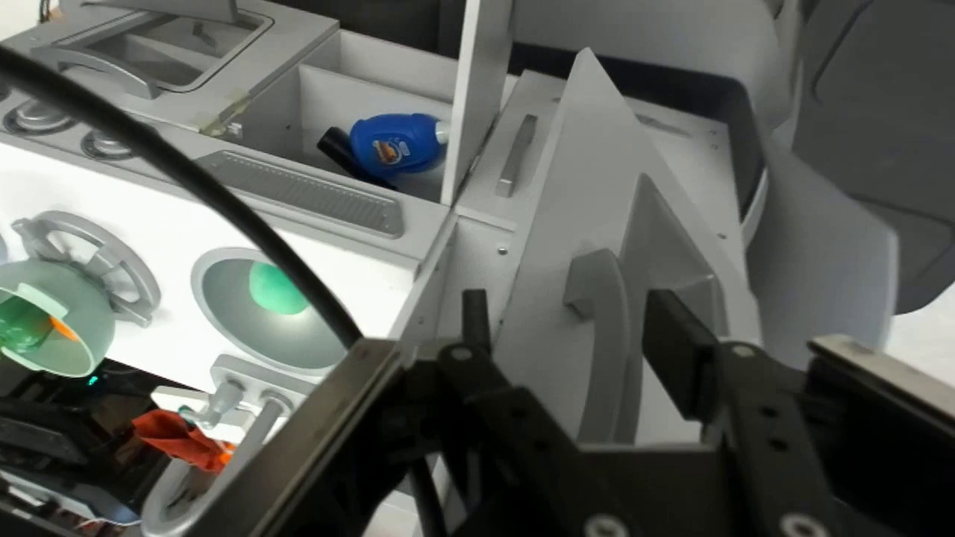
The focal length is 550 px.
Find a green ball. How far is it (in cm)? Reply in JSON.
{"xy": [273, 291], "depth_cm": 48.0}
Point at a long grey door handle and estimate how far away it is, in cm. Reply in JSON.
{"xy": [91, 60], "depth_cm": 50.3}
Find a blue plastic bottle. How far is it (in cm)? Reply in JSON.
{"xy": [399, 140], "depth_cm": 58.4}
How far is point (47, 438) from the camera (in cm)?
179.1
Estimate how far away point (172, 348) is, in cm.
57.7
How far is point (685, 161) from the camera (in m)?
0.565
